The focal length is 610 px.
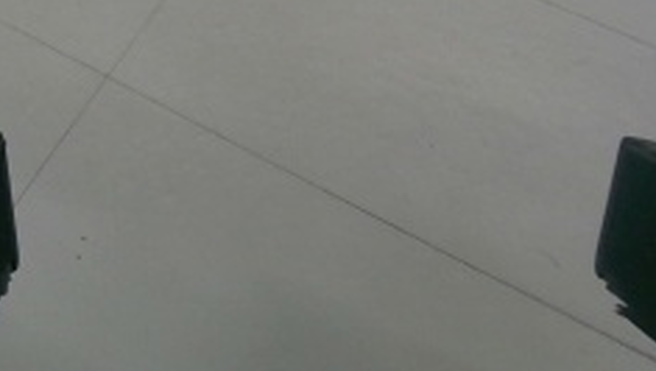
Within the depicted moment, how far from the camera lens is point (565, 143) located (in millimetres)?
193

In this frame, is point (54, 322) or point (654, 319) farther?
point (54, 322)

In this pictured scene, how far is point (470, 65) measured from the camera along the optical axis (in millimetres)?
197

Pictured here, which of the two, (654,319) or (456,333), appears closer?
(654,319)

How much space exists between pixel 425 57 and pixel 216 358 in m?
0.111

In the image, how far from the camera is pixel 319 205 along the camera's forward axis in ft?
0.587

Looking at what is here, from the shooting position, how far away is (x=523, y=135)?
0.192 metres

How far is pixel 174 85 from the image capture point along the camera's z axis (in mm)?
185

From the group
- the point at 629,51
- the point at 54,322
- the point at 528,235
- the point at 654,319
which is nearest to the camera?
the point at 654,319

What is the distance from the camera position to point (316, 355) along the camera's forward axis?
0.547ft

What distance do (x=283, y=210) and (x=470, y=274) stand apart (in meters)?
0.055

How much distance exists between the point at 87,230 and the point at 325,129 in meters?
0.076

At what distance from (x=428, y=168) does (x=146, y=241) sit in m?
0.085

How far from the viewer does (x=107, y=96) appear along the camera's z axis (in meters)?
0.182

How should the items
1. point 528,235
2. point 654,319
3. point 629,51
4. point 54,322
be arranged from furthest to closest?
point 629,51, point 528,235, point 54,322, point 654,319

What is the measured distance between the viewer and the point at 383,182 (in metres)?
0.183

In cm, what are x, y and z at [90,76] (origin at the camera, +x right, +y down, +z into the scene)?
(-7.5, -3.4, 18.3)

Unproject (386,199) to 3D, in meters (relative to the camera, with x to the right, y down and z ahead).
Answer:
(0.016, 0.004, 0.181)

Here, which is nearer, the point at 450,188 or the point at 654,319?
the point at 654,319

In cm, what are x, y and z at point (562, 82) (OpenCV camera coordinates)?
(7.3, -3.3, 19.9)

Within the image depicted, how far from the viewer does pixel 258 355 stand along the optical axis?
16.5 centimetres

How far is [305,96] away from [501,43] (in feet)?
0.217

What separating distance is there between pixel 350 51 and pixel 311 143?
3.4 centimetres
